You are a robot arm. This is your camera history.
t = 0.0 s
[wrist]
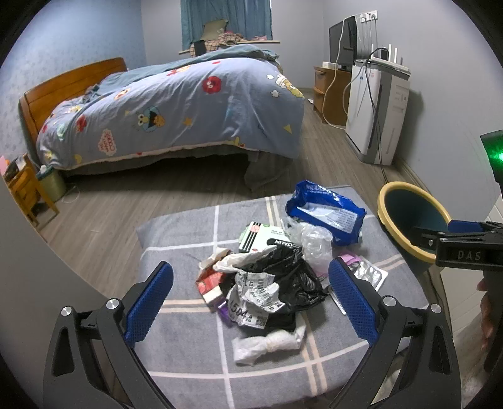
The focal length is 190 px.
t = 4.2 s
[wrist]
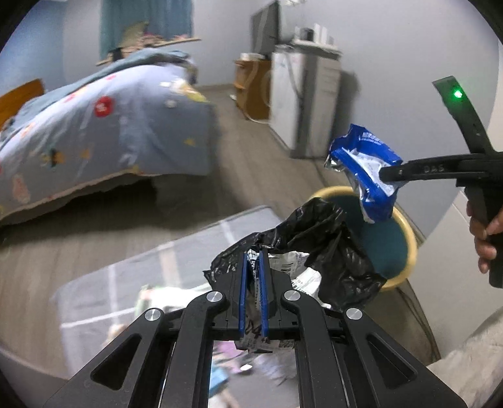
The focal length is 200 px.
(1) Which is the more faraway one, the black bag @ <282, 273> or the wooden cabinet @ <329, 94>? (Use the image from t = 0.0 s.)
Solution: wooden cabinet
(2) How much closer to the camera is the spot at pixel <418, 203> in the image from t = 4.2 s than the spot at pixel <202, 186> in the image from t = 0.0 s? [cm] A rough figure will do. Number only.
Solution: 32
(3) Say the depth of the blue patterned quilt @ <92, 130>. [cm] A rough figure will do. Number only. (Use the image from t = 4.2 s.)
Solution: 48
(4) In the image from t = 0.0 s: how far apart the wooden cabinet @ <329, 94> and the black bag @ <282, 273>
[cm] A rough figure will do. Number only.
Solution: 157
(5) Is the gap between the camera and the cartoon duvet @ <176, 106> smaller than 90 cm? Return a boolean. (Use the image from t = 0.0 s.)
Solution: true
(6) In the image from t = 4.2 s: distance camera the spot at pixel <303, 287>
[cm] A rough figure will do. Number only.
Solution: 13
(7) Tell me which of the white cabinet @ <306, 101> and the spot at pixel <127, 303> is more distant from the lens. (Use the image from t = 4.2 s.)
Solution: white cabinet @ <306, 101>
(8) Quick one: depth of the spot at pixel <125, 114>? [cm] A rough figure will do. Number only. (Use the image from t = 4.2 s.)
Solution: 49
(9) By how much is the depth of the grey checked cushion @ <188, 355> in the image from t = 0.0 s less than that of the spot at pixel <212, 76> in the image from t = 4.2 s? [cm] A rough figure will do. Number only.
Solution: 238
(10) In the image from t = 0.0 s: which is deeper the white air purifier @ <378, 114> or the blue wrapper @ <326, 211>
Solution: white air purifier
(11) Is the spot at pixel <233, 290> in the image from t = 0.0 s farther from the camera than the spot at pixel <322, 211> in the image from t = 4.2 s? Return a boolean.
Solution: true
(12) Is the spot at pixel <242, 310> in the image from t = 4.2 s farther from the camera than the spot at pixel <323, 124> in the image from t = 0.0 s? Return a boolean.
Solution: false
